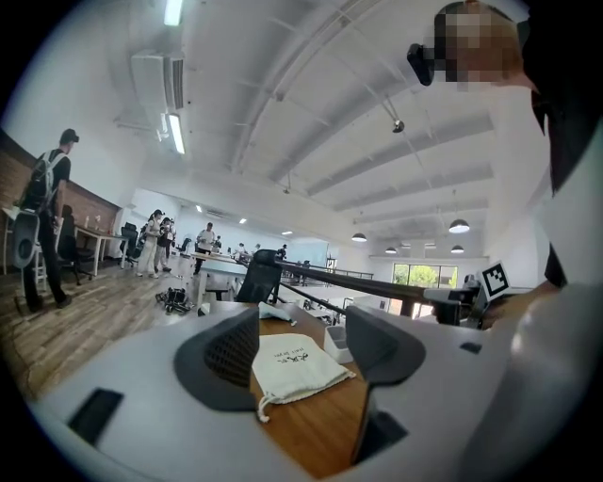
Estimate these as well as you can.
Which object, the point at (367, 122) or the point at (257, 215), has more distance to the camera?
the point at (257, 215)

Tell me which of the point at (341, 333) and the point at (192, 221) is more distant from the lens.
the point at (192, 221)

Say how much deeper the point at (250, 181) sits than the point at (292, 159). Use m.
0.74 meters

Report the point-to-point distance between the point at (305, 154) and the point at (292, 159). Use m.
0.53 meters

Give the depth of the point at (305, 154) relative to the camera. Use m.
3.01 meters

If you measured straight from the point at (250, 181) to the point at (257, 215) with a ruler, what would you get (m)?
1.12 meters

